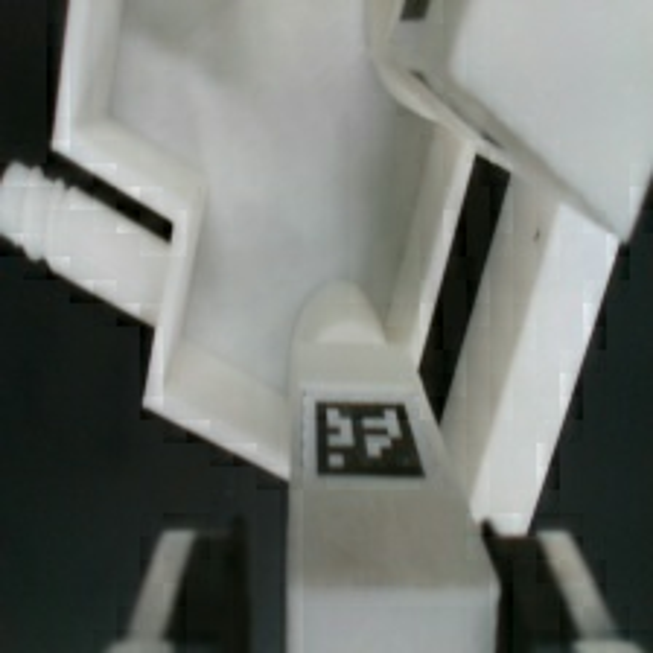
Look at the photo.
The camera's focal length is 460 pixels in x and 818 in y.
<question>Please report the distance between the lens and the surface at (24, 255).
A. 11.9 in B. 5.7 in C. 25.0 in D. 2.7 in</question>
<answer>B</answer>
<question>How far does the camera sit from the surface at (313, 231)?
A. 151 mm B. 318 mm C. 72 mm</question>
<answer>A</answer>
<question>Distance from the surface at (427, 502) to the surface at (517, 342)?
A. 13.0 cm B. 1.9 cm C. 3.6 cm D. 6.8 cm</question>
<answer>D</answer>
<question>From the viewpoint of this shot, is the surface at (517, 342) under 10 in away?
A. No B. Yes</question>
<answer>B</answer>
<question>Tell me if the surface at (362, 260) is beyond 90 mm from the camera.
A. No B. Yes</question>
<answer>B</answer>
